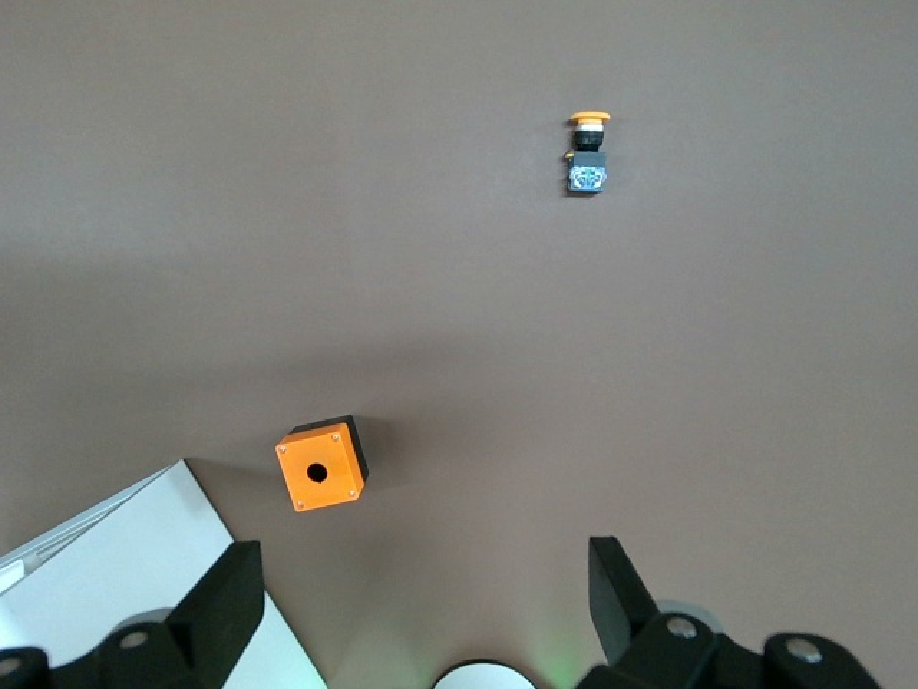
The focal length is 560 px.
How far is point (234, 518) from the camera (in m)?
0.662
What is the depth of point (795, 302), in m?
0.598
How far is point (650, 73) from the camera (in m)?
0.561
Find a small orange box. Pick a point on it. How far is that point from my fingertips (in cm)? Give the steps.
Where the fingertips would meet: at (425, 549), depth ≈ 16.4 cm
Small orange box: at (323, 465), depth ≈ 59.2 cm
Ahead = object depth - fingertip depth = 59.2 - 16.4 = 42.8 cm
Right of the fingertips ≈ -13.7 cm
Down from the fingertips ≈ 6.7 cm
Distance = √(ahead² + right² + down²) = √(42.8² + (-13.7)² + 6.7²) = 45.4 cm
